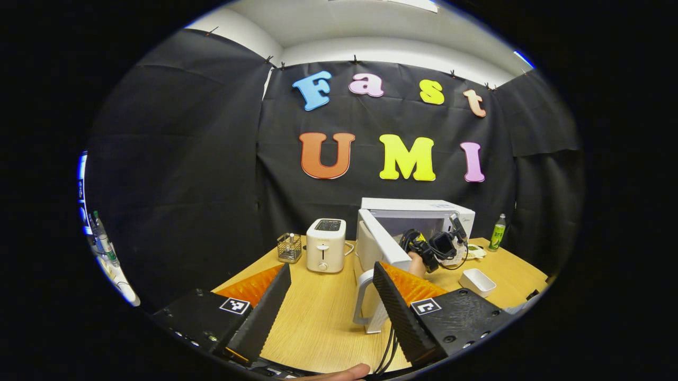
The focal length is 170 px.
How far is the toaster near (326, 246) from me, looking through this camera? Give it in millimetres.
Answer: 479
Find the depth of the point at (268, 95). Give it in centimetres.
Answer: 85.7
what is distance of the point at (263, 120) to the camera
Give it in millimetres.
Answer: 874
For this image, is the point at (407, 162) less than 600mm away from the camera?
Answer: no
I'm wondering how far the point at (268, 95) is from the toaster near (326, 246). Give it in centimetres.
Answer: 105.2
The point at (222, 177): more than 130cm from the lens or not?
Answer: no
